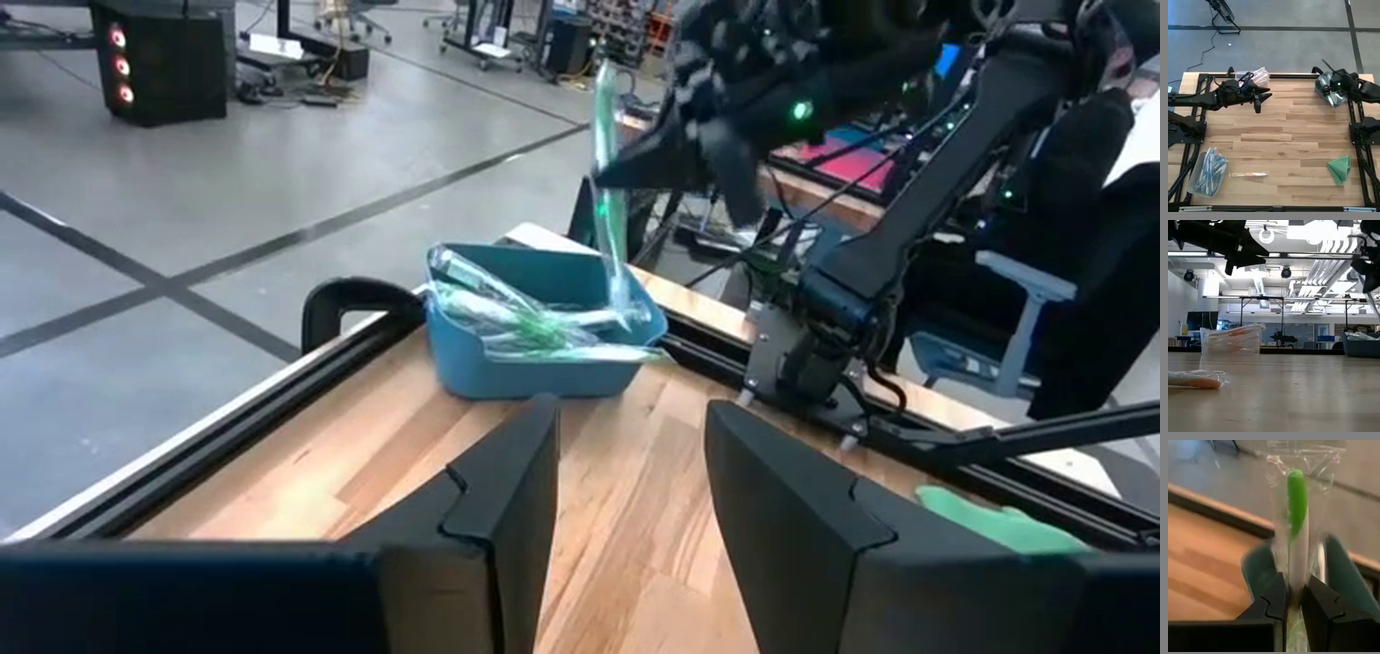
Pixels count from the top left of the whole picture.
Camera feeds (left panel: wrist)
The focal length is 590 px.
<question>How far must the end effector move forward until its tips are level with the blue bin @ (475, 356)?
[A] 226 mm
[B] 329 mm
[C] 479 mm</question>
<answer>B</answer>
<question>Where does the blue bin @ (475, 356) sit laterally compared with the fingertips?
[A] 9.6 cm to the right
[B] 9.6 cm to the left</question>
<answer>B</answer>
